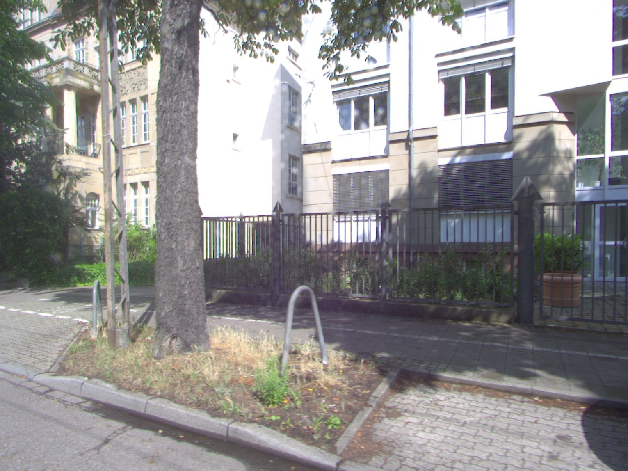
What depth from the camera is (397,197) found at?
45.4 ft

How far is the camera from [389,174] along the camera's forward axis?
14.1 m

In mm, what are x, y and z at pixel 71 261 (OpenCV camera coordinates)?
(-10416, 1050, 16856)

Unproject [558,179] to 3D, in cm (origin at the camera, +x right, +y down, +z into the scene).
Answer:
(704, -155, 1194)

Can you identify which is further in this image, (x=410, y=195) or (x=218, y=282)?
(x=410, y=195)

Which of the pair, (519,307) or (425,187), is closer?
(519,307)

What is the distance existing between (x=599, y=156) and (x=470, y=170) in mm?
4293

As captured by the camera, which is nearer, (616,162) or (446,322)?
(446,322)

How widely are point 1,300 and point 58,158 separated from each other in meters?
9.16

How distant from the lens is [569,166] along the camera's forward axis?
12.0m

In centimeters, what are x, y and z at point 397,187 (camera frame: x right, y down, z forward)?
(282, -156, 1386)

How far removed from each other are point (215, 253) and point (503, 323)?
653cm

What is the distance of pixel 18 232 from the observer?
12.9 meters

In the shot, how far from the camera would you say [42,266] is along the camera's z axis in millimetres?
13524

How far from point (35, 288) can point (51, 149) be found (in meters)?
7.08

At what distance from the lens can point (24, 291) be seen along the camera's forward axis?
12.1 m

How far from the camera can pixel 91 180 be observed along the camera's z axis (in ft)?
66.2

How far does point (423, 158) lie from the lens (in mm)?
13463

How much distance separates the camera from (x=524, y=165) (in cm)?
1217

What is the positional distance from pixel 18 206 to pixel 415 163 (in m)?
13.2

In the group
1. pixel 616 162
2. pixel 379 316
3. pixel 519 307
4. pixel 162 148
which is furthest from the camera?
pixel 616 162

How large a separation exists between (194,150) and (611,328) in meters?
6.87

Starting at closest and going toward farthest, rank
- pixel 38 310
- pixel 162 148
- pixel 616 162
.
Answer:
pixel 162 148, pixel 38 310, pixel 616 162
